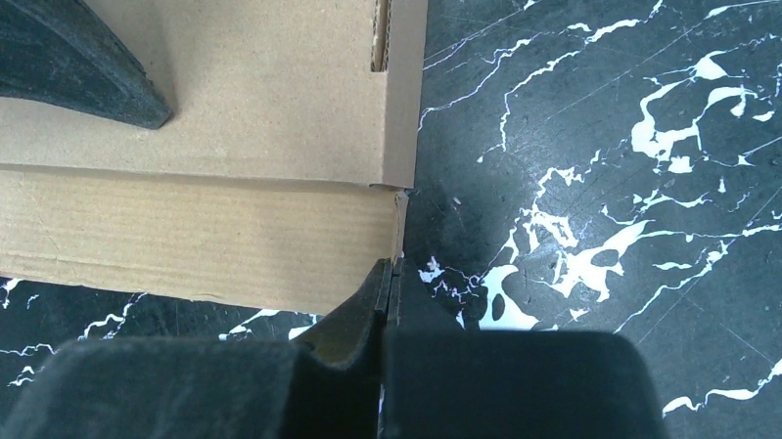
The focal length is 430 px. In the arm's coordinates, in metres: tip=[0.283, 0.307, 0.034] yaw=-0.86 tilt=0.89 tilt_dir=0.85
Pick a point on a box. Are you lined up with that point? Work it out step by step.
Box: pixel (275, 167)
Where the gripper would land if lowered vertically: (402, 263)
Error right in the image ≈ -0.027 m
Error up in the image ≈ 0.032 m
Image right, in the arm's axes = (cos(yaw), sin(yaw)) = (cos(-0.86), sin(-0.86)) = (0.652, -0.758)
Image up, in the arm's axes = (-sin(yaw), cos(yaw)) = (0.758, 0.652)
Move = error right × image right + error up × image up = -0.027 × (0.652, -0.758) + 0.032 × (0.758, 0.652) = (0.007, 0.041) m
Goal = tip + move = (0.283, 0.307) + (0.007, 0.041) = (0.290, 0.348) m
Length of the move = √(0.007² + 0.041²) = 0.042 m
Lined up (within 0.02 m)? 0.042 ≥ 0.02, so no
